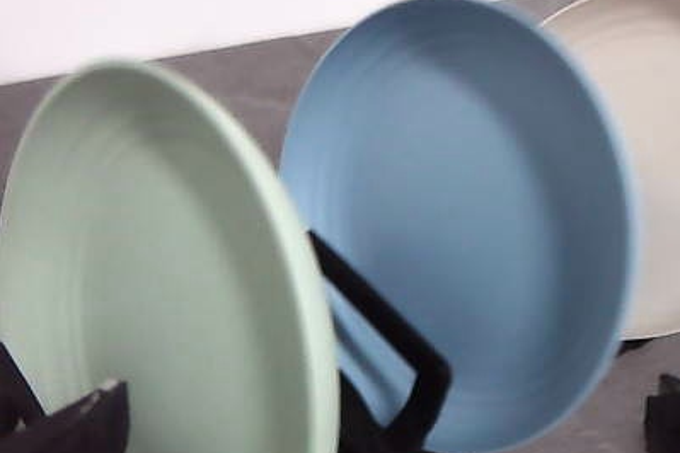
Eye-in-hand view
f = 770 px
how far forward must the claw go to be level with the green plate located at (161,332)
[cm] Something like 14.5 centimeters.
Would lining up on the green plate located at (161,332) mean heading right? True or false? false
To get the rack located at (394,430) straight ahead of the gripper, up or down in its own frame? It's down in the gripper's frame.
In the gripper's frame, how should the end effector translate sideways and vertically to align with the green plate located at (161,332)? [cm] Shift 8.6 centimeters left and 5.9 centimeters down.
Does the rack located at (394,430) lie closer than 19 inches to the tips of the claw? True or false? true
